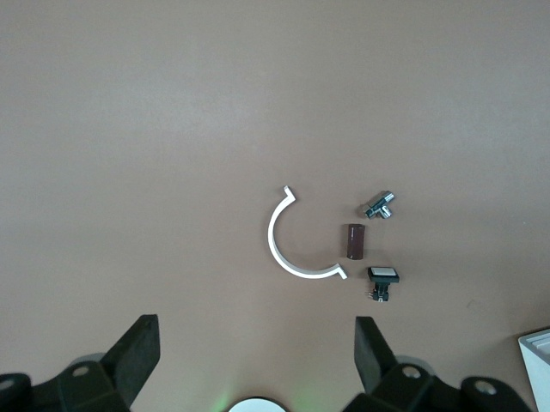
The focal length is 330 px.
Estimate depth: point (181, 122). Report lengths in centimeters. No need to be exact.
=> 60
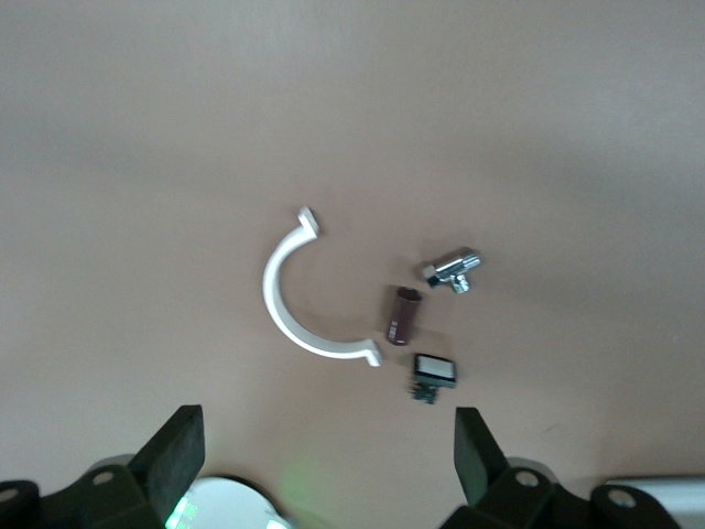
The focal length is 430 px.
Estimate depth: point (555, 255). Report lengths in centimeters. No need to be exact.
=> 45
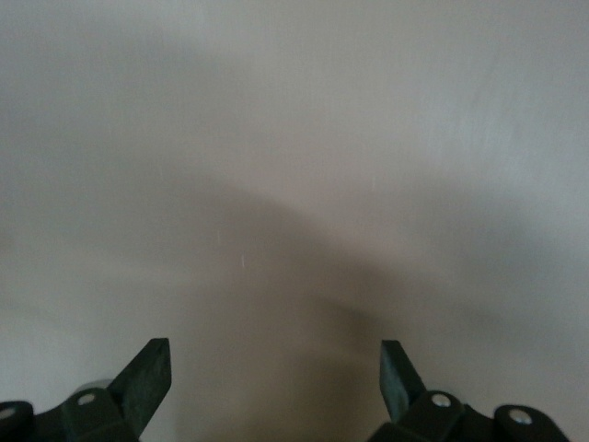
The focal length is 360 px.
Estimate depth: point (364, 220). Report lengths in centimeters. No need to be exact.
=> 25
